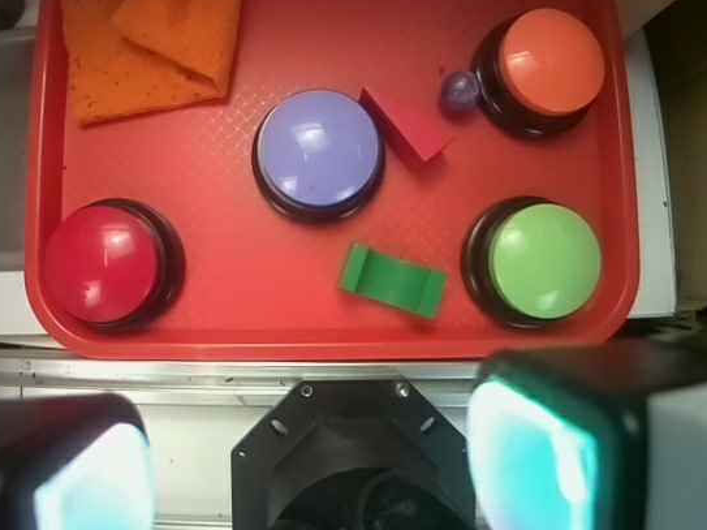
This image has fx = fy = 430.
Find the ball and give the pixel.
[458, 93]

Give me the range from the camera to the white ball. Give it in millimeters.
white ball not found

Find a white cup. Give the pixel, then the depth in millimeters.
white cup not found

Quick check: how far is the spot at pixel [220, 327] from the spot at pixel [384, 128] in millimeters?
175

